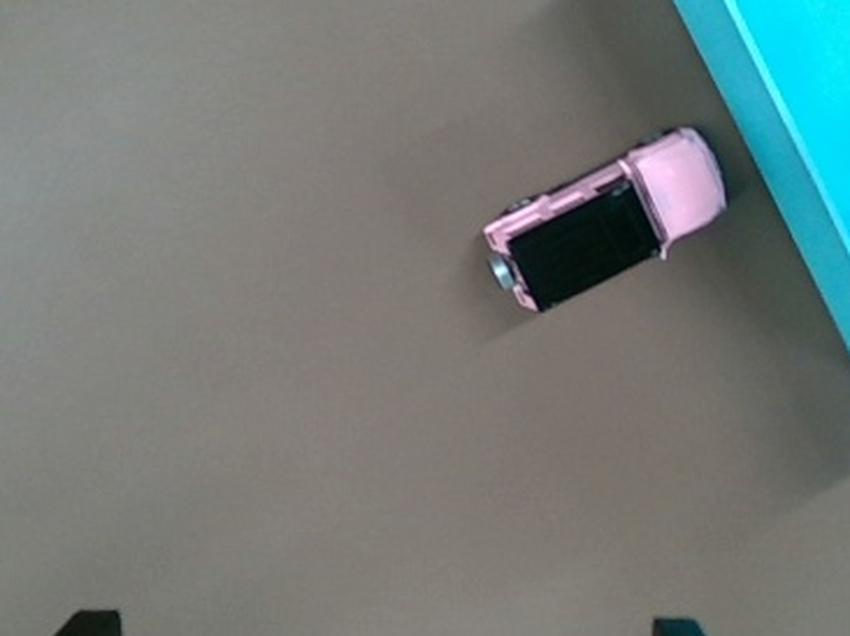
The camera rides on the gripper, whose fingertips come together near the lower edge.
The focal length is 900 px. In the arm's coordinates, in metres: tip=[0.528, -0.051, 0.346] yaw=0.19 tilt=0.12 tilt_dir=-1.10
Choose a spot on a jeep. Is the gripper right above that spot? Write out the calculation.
Jeep: pixel (604, 221)
Spot straight below the gripper: (405, 270)
Gap right in the image ~ 0.102 m
Gap up in the image ~ 0.031 m
Image right, in the arm's axes = (cos(yaw), sin(yaw)) = (cos(0.19), sin(0.19)) = (0.982, 0.189)
Image up, in the arm's axes = (-sin(yaw), cos(yaw)) = (-0.189, 0.982)
Move = gap right * image right + gap up * image up = 0.102 * (0.982, 0.189) + 0.031 * (-0.189, 0.982) = (0.094, 0.050) m
Goal = tip + move = (0.528, -0.051) + (0.094, 0.050) = (0.622, -0.001) m
Distance to move = sqrt(0.094**2 + 0.050**2) = 0.106 m
Lined up (within 0.02 m)? 0.106 >= 0.02, so no
